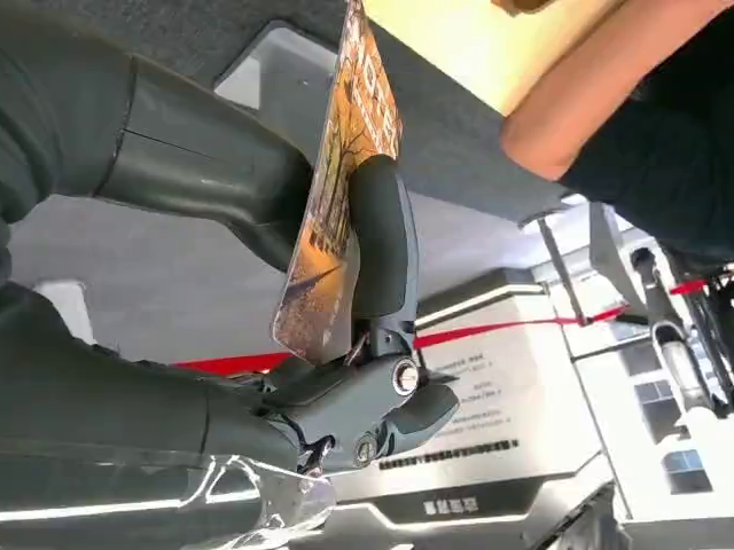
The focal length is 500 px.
Input: Figure out whether the point at (588, 110) or the point at (491, 466) is nearer the camera. Reply in plain English.
Output: It looks like the point at (588, 110) is nearer.
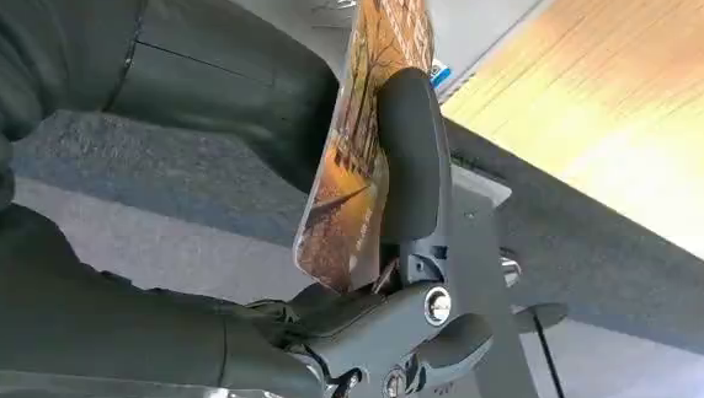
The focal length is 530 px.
Input: Figure out whether the point at (577, 213) or the point at (694, 117) is nearer the camera. Reply in plain English.
Output: It looks like the point at (694, 117) is nearer.
